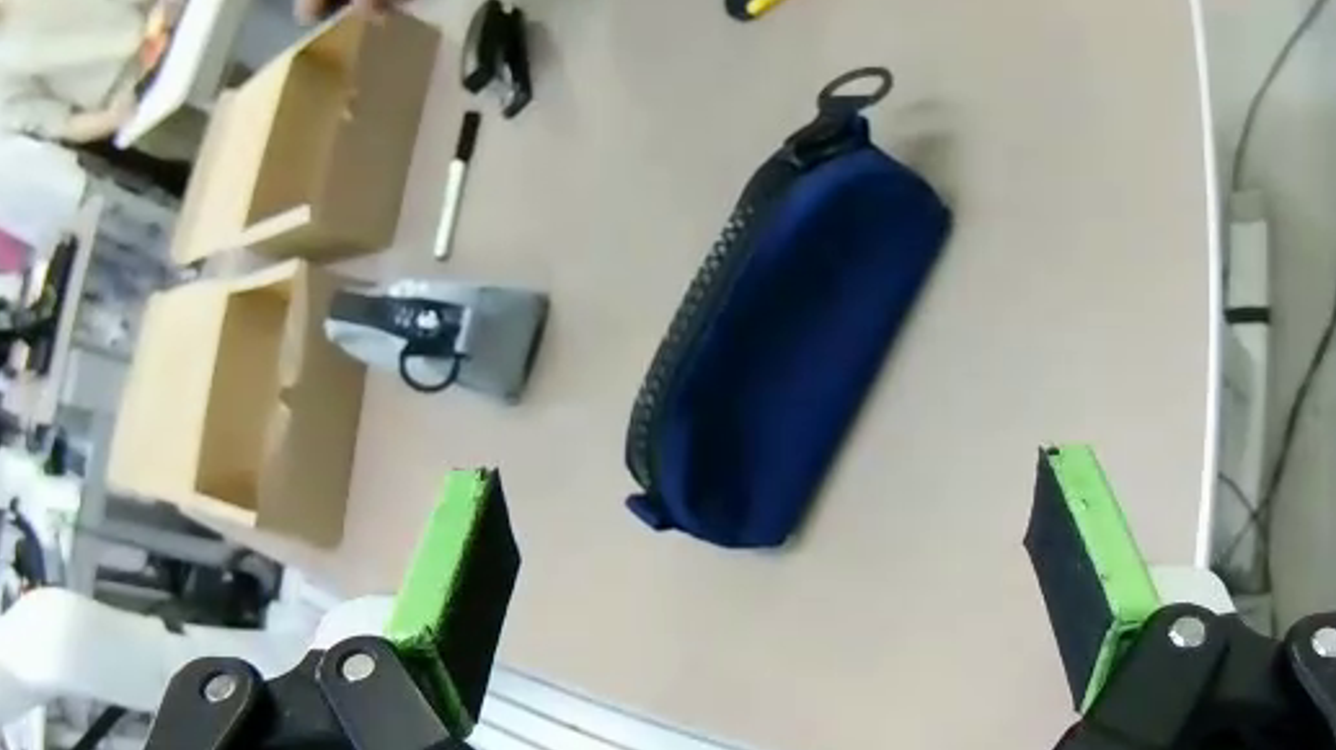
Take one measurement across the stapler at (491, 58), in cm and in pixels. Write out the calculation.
Physical size ≈ 5.6 cm
Edges: (463, 58), (528, 58)
Size in pixels = 528 − 463 = 65 px
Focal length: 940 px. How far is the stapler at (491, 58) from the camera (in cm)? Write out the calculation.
Distance from the camera = focal length × physical size / size in pixels = 940 × 5.6 / 65 = 81.0 cm
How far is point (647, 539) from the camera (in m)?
0.54
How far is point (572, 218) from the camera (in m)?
0.68
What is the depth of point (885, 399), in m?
0.47
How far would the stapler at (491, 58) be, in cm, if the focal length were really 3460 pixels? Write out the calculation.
Distance from the camera = focal length × physical size / size in pixels = 3460 × 5.6 / 65 = 298.1 cm
